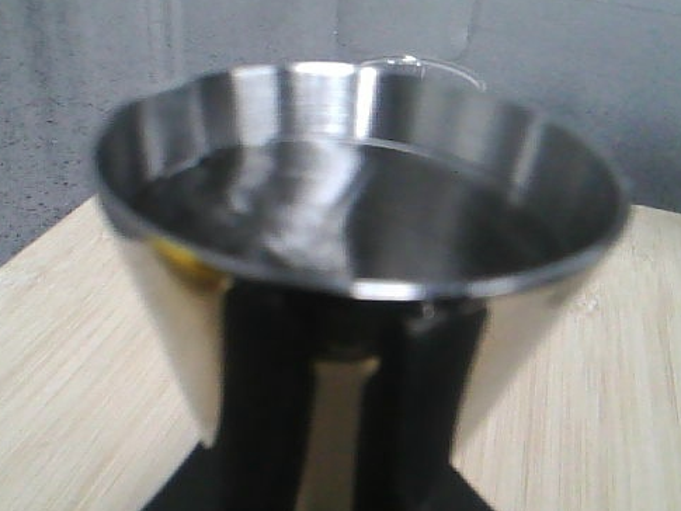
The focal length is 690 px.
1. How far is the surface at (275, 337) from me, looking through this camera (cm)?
5.3 centimetres
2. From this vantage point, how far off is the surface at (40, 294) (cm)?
22.4 centimetres
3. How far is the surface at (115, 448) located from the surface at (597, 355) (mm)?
149 millimetres
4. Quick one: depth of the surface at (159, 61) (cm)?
45.3 centimetres
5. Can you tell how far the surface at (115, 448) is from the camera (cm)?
17.8 centimetres
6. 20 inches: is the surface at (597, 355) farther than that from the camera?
no
